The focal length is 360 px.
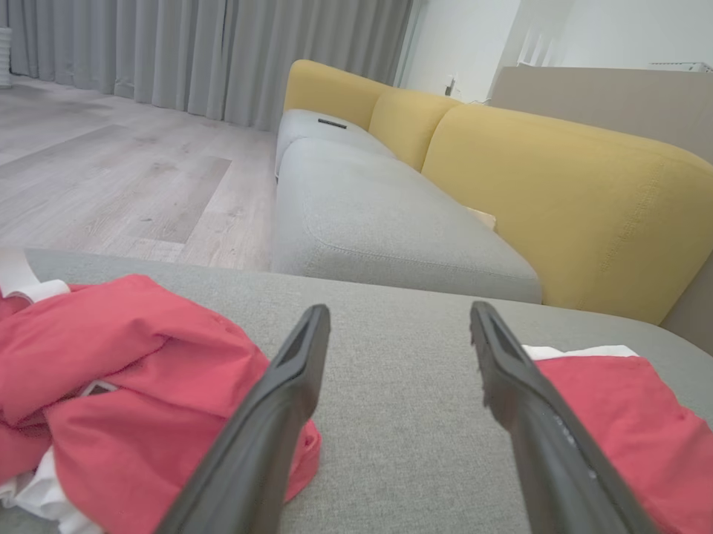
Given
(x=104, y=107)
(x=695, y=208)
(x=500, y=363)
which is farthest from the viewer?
(x=104, y=107)

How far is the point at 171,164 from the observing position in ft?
6.369

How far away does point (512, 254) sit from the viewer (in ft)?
2.727

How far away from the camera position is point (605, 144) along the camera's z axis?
0.769 meters

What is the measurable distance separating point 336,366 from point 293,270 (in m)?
0.404

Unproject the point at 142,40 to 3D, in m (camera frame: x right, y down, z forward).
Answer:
(-1.704, -1.820, 3.096)

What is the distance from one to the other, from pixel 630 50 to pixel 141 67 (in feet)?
11.403

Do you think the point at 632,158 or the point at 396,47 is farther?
the point at 396,47

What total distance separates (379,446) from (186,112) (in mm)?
3811

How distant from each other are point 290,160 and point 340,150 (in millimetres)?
185

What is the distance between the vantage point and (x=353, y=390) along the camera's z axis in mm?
274

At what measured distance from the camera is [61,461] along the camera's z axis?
16.7cm

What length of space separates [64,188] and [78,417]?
1.564m

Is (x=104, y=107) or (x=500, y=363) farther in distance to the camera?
(x=104, y=107)

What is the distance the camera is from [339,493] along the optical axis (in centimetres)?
20.3

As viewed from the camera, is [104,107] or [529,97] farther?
[104,107]

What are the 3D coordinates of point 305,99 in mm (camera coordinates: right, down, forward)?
(-362, -1215, 2733)

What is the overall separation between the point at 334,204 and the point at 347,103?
2214 millimetres

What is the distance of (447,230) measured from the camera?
805 millimetres

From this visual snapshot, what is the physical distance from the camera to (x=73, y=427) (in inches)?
6.66

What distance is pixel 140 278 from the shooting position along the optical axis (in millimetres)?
300

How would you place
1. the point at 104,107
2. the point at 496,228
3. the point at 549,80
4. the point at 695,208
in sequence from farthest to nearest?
the point at 104,107 → the point at 549,80 → the point at 496,228 → the point at 695,208

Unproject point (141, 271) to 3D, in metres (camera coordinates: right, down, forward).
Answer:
(-0.218, 0.005, 0.391)
